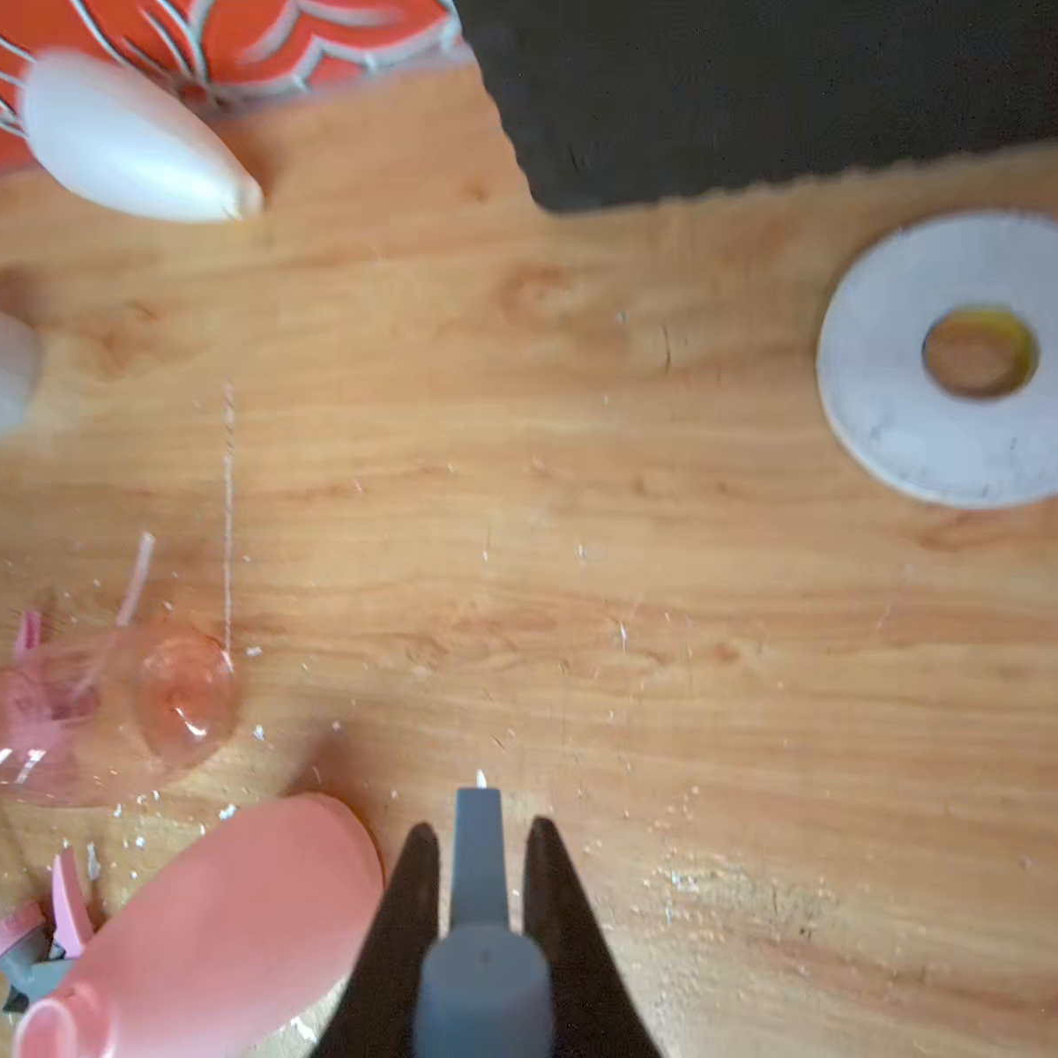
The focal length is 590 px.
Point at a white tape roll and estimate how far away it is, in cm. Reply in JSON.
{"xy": [1010, 450], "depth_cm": 24.8}
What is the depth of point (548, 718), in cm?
29.4
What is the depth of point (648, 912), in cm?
26.6
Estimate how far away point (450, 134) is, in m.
0.377
